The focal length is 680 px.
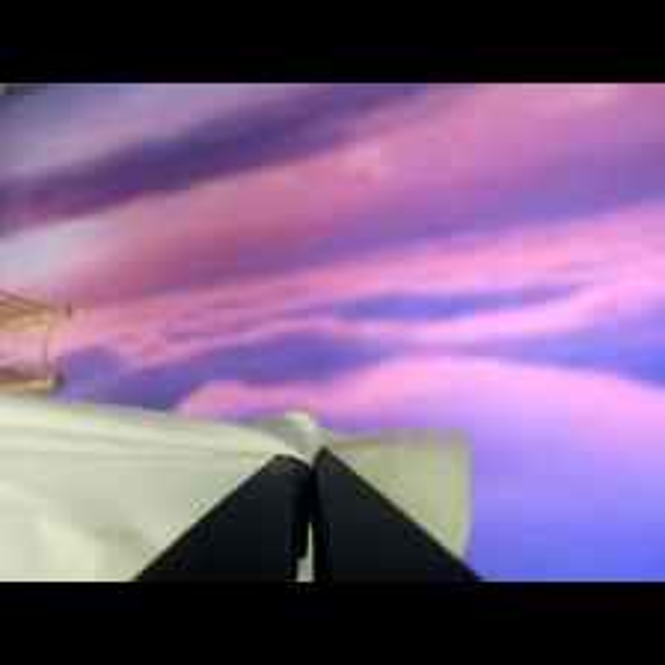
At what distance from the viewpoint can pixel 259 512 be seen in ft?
0.40

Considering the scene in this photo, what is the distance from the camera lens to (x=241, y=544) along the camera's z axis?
0.359ft

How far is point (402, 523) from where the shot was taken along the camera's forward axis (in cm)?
11.8

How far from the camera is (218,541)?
4.35 inches

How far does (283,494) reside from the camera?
132 millimetres

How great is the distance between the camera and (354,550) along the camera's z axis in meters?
0.11

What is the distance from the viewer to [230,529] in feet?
0.38

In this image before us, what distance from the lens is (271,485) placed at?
0.446 feet

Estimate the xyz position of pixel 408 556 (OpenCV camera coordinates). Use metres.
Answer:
(0.019, 0.029, 0.106)

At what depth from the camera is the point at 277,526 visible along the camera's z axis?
0.389 feet
